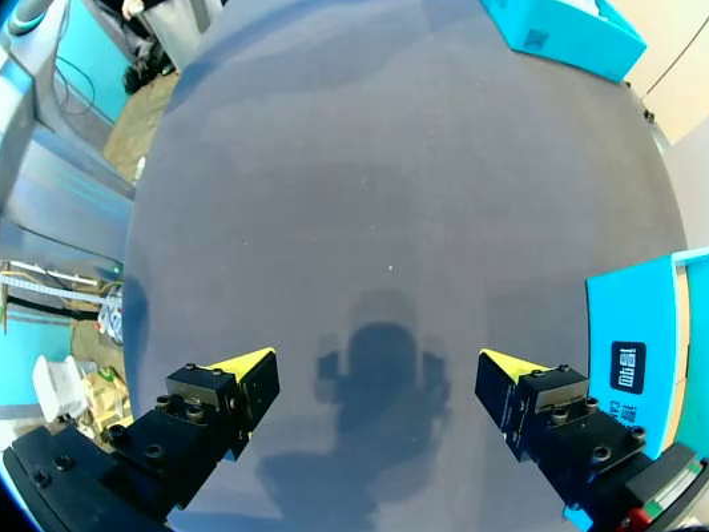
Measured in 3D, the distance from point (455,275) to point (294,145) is 25cm.
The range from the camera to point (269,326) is 29cm.
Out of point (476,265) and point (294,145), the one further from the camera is point (294,145).
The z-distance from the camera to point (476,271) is 28cm.
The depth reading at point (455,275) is 28cm.
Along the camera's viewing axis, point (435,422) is 25cm out.
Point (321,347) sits 28cm from the camera.
